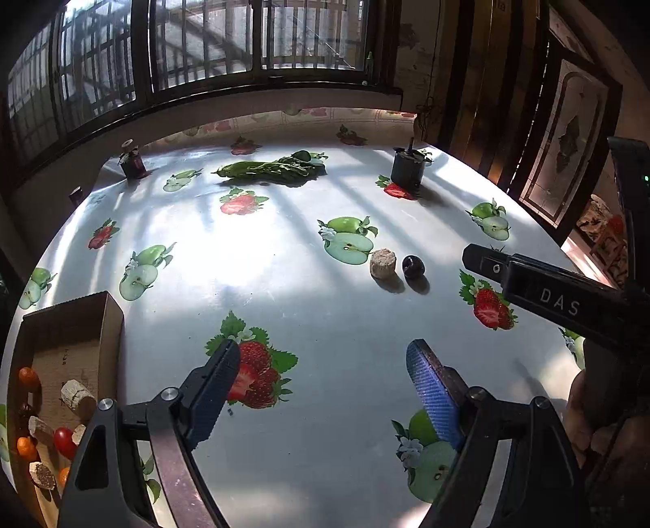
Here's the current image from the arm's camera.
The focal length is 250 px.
- the camera and point (144, 148) less than 1000 mm apart? Reply YES or NO.
= YES
- Which is nearer to the camera, would you say: point (308, 188) or point (504, 382)?
= point (504, 382)
- Distance from camera: which is greater, point (219, 106) or point (471, 293)?
= point (219, 106)
- Compute the depth of point (524, 345) in camera coordinates. In millimetres, please.
= 203
- What's the depth to point (330, 68) (millimetres)?
= 997
